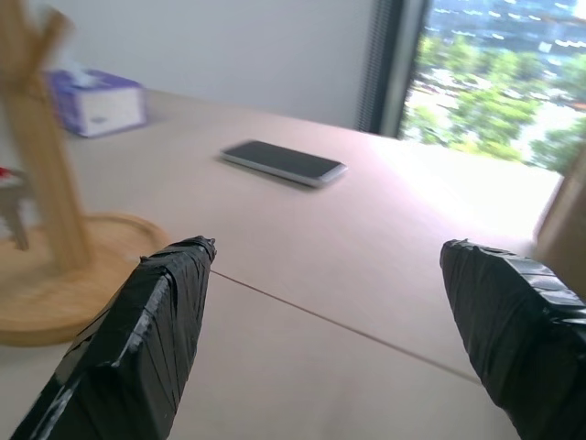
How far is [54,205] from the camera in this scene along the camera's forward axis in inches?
8.65

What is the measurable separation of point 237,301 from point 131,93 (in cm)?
41.2

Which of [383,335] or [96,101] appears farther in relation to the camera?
[96,101]

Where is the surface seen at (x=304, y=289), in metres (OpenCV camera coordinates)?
(0.011, 0.049, 0.256)

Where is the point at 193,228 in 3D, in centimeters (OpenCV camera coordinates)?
(-8.2, 0.7, 30.9)

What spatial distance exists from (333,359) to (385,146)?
396 mm

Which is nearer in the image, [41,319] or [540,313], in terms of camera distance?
[540,313]

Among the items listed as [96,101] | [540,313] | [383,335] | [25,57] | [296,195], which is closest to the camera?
[540,313]

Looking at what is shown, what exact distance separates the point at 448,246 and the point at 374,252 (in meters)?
0.200

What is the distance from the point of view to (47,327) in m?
0.201

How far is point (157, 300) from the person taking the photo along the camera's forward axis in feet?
0.212

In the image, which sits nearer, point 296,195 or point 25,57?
point 25,57

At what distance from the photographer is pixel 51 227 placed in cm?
22.5

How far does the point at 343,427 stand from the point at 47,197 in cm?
21.1

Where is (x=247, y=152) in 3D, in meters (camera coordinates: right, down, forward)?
(-0.052, -0.085, 0.454)

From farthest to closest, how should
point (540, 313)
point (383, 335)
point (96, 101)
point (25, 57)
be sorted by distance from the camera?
point (96, 101)
point (383, 335)
point (25, 57)
point (540, 313)

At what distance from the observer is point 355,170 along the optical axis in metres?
0.451

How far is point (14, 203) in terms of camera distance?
223 millimetres

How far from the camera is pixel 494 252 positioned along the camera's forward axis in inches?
3.27

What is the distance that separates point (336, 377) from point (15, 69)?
0.764 ft

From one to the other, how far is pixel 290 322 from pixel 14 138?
0.193m

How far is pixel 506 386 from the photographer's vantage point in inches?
2.79

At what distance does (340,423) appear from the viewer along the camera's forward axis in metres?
0.173
